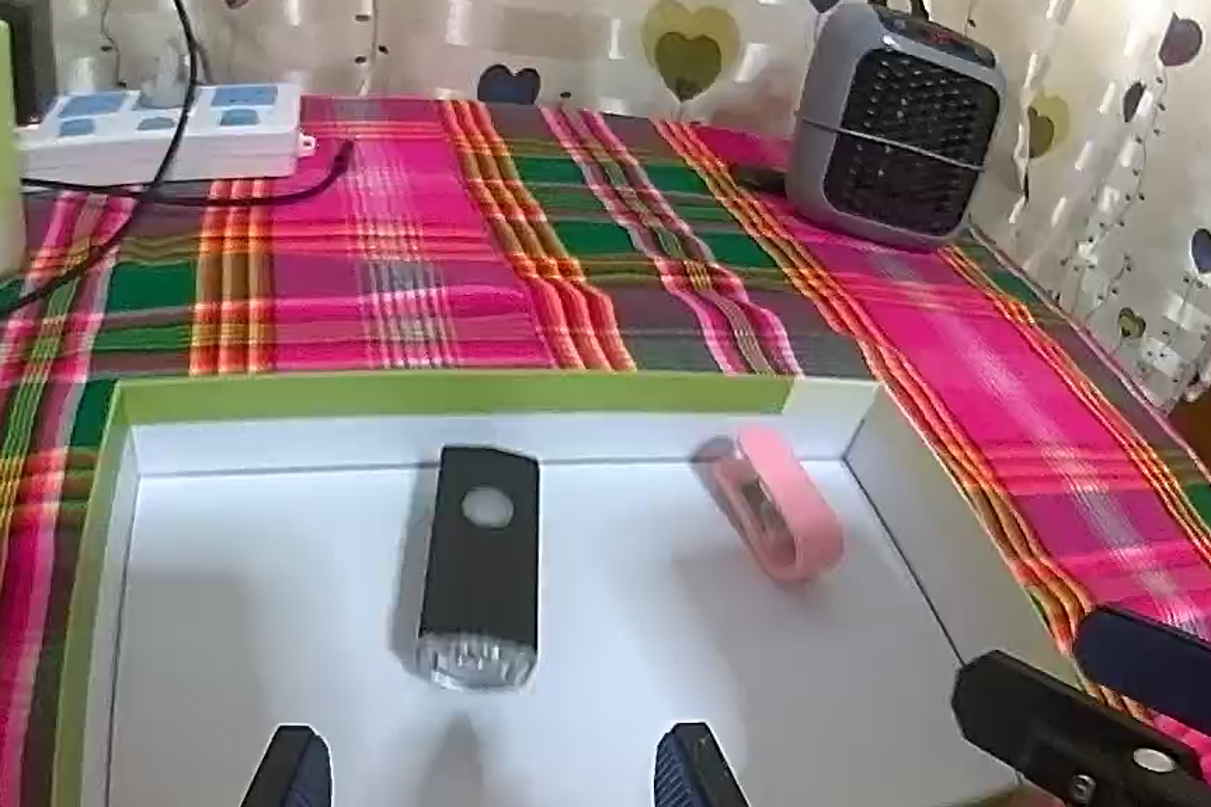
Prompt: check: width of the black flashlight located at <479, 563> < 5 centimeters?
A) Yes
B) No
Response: A) Yes

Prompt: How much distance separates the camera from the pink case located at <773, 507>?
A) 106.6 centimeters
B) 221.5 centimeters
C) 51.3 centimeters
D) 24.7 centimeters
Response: D) 24.7 centimeters

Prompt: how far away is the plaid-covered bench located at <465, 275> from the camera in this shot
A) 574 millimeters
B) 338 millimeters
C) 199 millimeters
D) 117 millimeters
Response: B) 338 millimeters

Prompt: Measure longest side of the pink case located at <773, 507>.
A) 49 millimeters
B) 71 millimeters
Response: A) 49 millimeters

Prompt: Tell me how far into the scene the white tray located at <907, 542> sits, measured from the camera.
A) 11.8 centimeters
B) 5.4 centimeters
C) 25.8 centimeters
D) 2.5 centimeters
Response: C) 25.8 centimeters

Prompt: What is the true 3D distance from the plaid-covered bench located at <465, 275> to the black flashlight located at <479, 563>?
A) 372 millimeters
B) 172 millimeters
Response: B) 172 millimeters

